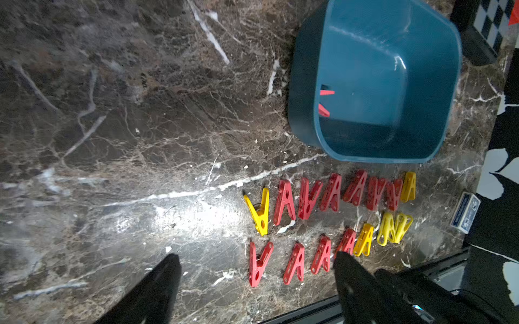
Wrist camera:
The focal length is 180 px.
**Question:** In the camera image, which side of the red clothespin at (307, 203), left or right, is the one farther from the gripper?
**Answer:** Right.

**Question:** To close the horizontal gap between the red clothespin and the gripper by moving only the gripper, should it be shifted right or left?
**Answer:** Right.

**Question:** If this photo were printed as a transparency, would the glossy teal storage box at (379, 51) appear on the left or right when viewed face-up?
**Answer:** Right.

